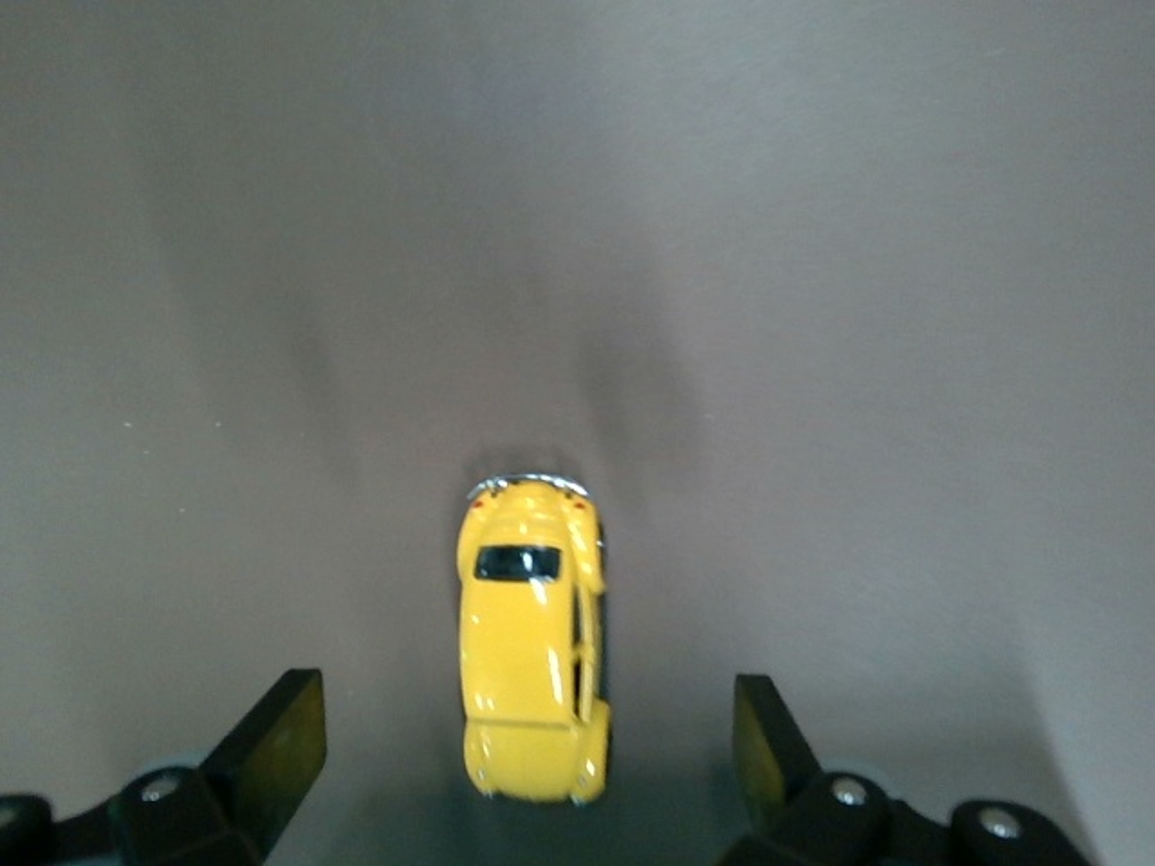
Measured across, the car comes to 4.1 cm.
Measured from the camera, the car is 19.1 cm away.
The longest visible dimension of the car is 9.5 cm.
